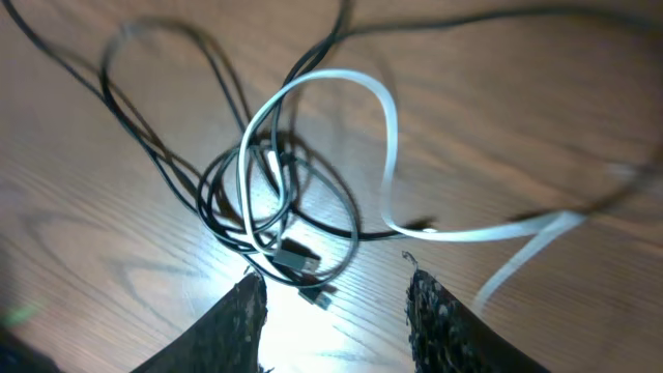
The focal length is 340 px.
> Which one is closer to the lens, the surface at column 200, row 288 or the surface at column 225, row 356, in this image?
The surface at column 225, row 356.
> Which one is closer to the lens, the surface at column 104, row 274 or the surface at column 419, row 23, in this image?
The surface at column 419, row 23.
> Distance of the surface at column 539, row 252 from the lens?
About 26.3 cm.
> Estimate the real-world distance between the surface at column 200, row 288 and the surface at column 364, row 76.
About 25.1 cm.
